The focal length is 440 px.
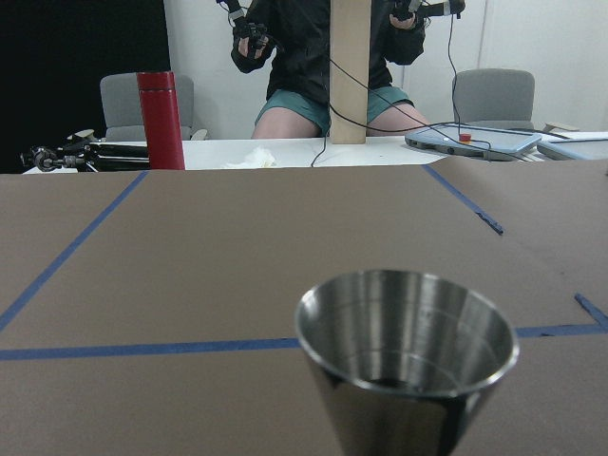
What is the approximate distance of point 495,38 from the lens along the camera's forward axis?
2428mm

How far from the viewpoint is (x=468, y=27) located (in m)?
2.39

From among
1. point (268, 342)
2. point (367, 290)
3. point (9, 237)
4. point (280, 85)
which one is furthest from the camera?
point (280, 85)

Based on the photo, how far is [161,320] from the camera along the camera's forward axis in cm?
30.3

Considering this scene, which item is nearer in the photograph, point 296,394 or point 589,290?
point 296,394

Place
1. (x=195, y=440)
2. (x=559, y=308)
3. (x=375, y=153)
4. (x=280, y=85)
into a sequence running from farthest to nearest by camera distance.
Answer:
(x=280, y=85)
(x=375, y=153)
(x=559, y=308)
(x=195, y=440)

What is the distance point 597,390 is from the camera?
23.8cm

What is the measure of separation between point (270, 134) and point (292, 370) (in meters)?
1.20

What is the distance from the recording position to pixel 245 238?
42.3 cm

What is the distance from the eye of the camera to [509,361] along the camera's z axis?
8.9cm

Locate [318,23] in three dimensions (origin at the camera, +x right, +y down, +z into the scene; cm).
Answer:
(4.8, -70.5, 150.3)

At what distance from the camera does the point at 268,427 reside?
21.8 centimetres

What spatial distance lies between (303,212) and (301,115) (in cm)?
102.3

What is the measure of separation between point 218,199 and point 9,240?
211mm

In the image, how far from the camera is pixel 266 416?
22.5cm

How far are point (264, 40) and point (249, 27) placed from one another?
0.06 m

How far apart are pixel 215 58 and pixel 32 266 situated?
216.3 centimetres

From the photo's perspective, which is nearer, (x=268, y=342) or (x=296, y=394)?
(x=296, y=394)

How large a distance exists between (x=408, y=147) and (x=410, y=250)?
0.86 metres

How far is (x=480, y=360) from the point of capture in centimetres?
10.3

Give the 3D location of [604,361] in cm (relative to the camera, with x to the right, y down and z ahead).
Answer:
(17.7, 7.7, 25.9)

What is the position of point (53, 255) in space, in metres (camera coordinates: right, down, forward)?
(-0.225, 0.022, 0.396)

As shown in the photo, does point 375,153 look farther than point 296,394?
Yes
